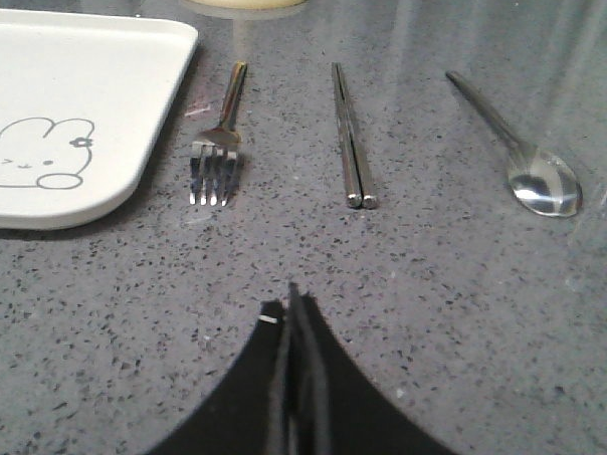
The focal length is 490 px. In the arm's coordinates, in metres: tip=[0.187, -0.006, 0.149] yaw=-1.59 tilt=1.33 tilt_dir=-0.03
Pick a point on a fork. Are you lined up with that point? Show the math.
Fork: pixel (220, 139)
Spot straight below the gripper: (293, 441)
Offset right in the picture ≈ -0.034 m
Offset up in the picture ≈ 0.146 m
Picture right, in the arm's axes = (cos(yaw), sin(yaw)) = (cos(-1.59), sin(-1.59)) = (-0.019, -1.000)
Picture up, in the arm's axes = (-sin(yaw), cos(yaw)) = (1.000, -0.019)
Move = offset right × picture right + offset up × picture up = -0.034 × (-0.019, -1.000) + 0.146 × (1.000, -0.019) = (0.147, 0.031) m
New position = tip + move = (0.187, -0.006) + (0.147, 0.031) = (0.334, 0.025) m
Distance to move = √(0.147² + 0.031²) = 0.150 m
Lined up (within 0.02 m)? 0.150 ≥ 0.02, so no
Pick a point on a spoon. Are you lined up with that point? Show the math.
Spoon: pixel (522, 154)
Spot straight below the gripper: (293, 441)
Offset right in the picture ≈ 0.133 m
Offset up in the picture ≈ 0.171 m
Picture right, in the arm's axes = (cos(yaw), sin(yaw)) = (cos(-1.59), sin(-1.59)) = (-0.019, -1.000)
Picture up, in the arm's axes = (-sin(yaw), cos(yaw)) = (1.000, -0.019)
Move = offset right × picture right + offset up × picture up = 0.133 × (-0.019, -1.000) + 0.171 × (1.000, -0.019) = (0.168, -0.136) m
New position = tip + move = (0.187, -0.006) + (0.168, -0.136) = (0.355, -0.142) m
Distance to move = √(0.168² + (-0.136)²) = 0.216 m
Lined up (within 0.02 m)? 0.216 ≥ 0.02, so no
